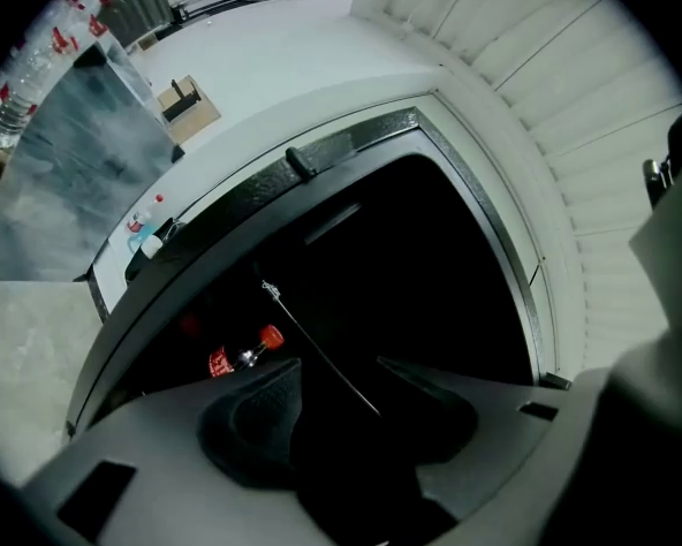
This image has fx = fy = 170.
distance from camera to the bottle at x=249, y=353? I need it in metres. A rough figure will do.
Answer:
0.19 m
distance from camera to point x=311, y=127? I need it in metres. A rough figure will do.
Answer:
0.79 m
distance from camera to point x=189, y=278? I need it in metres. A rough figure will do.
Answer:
0.07 m
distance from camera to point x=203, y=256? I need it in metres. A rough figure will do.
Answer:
0.07 m
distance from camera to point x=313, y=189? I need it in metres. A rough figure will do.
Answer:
0.08 m
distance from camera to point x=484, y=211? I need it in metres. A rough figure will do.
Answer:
0.10 m
